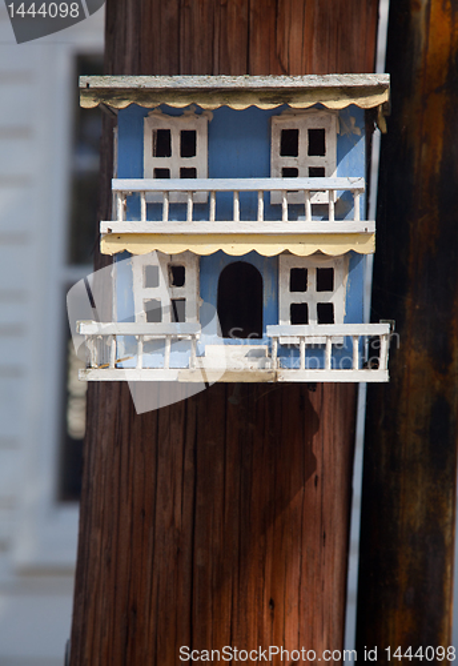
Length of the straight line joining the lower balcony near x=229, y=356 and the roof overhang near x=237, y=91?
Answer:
around 0.223 m
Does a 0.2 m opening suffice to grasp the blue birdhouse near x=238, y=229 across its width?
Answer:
nope
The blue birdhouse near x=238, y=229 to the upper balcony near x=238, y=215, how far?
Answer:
around 0.016 m
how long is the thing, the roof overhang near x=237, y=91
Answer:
around 0.258 m
